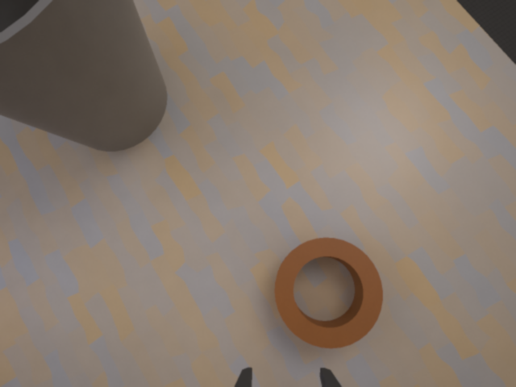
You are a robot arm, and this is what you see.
Operator: How much does the wrist need to advance for the fingertips to be even with the cup (cm)? Return JSON.
Robot: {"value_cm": 1}
Operator: Sideways, where's the roll of tape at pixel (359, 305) compared to the fingertips (cm)? Return JSON. Positive means right.
Robot: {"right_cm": 4}
Operator: the 3d offset from hand to the spot at pixel (298, 27) in hand frame
I need it in cm. Return JSON. Count right and up and forward as positive.
Robot: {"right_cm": 1, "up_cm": 15, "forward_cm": 11}
Operator: Given the gripper's current pointing direction, how far ahead of the fingertips is the spot at pixel (350, 140) (cm)? Return JSON.
Robot: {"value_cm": 8}
Operator: Measured only along the gripper's pointing direction, how far away from the fingertips is the roll of tape (cm)? Return JSON.
Robot: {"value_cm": 3}
